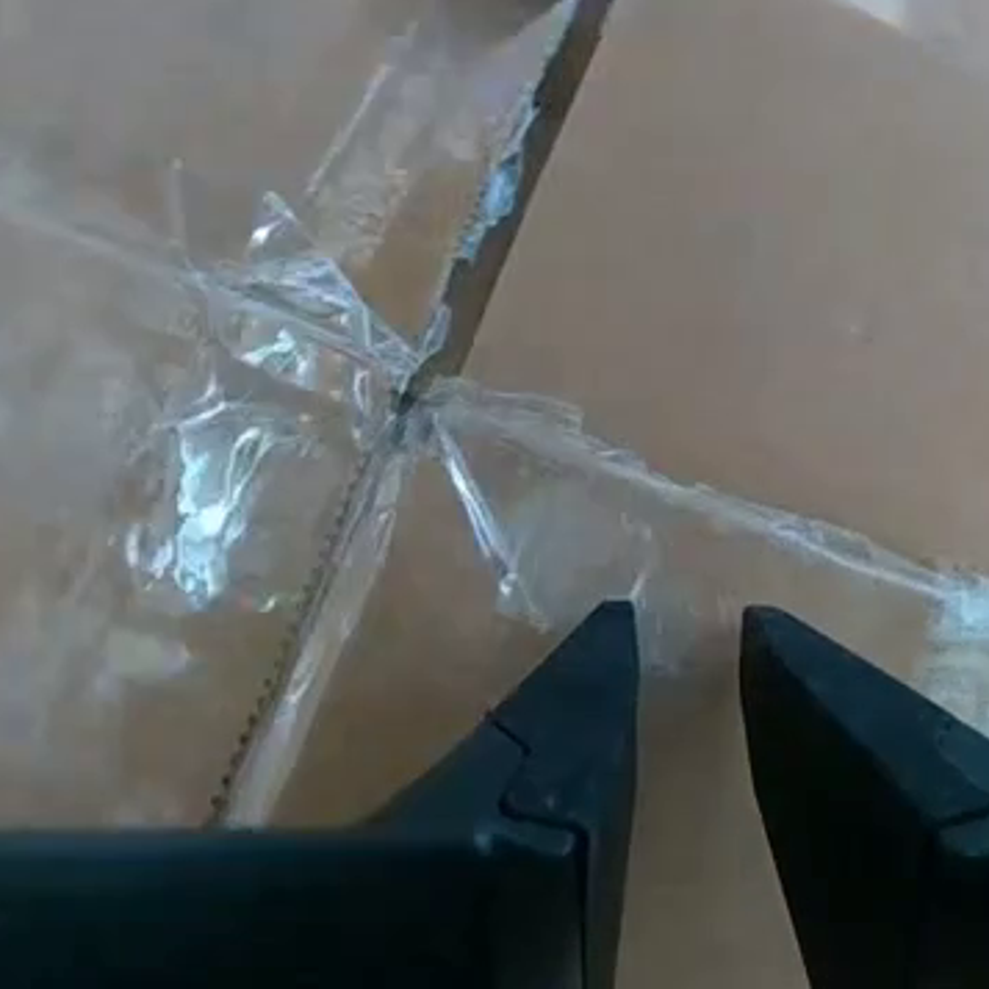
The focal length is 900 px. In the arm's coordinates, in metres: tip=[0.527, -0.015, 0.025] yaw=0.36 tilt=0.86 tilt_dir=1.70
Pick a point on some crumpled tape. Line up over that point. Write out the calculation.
Crumpled tape: pixel (275, 464)
Spot straight below the gripper: (668, 680)
Offset right in the image ≈ -0.054 m
Offset up in the image ≈ 0.025 m
Image right, in the arm's axes = (cos(yaw), sin(yaw)) = (cos(0.36), sin(0.36)) = (0.936, 0.352)
Image up, in the arm's axes = (-sin(yaw), cos(yaw)) = (-0.352, 0.936)
Move = offset right · image right + offset up · image up = -0.054 · (0.936, 0.352) + 0.025 · (-0.352, 0.936) = (-0.059, 0.004) m
Goal = tip + move = (0.527, -0.015) + (-0.059, 0.004) = (0.468, -0.011) m
Distance to move = √((-0.059)² + 0.004²) = 0.059 m
Lined up before moving (within 0.02 m)? 0.059 ≥ 0.02, so no
